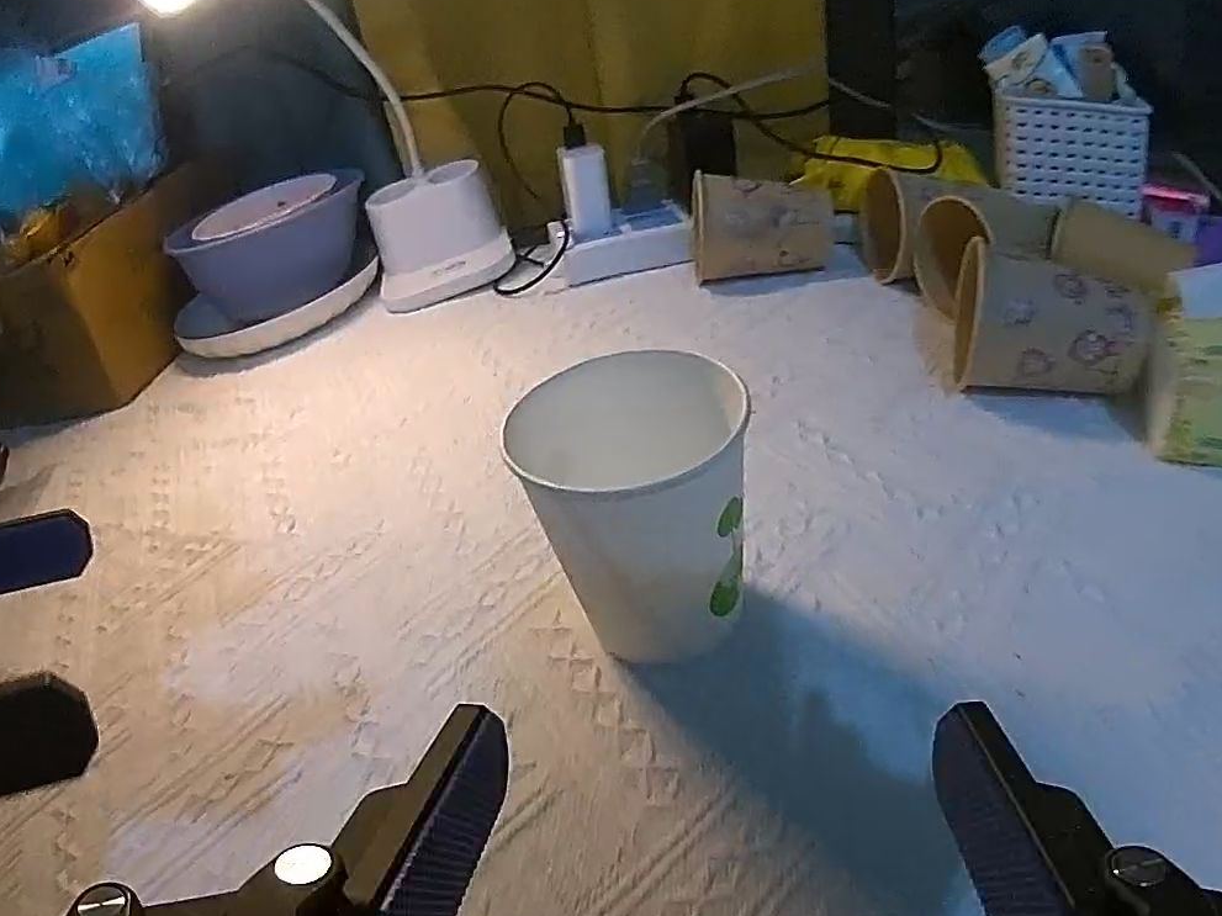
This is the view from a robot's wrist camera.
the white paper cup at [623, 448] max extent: 9.8 centimeters.
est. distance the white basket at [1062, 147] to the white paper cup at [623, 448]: 36.7 centimeters.
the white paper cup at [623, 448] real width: 5.7 centimeters.
